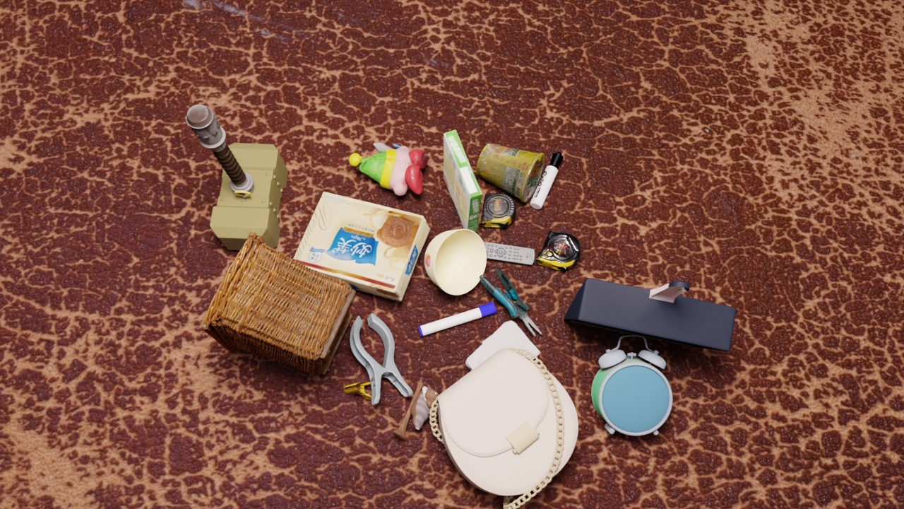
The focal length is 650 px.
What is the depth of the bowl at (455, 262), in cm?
116.6
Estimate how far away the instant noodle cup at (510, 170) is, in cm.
123.0
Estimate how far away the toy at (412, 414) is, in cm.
109.5
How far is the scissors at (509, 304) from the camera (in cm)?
116.5
